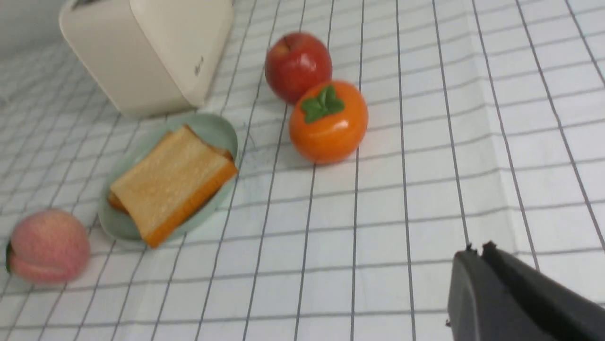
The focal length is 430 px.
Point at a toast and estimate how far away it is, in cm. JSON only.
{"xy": [168, 185], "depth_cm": 47.4}
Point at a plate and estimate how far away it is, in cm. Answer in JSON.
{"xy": [213, 128], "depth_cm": 55.4}
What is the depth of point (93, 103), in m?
0.735
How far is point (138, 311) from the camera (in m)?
0.426
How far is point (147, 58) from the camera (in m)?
0.529
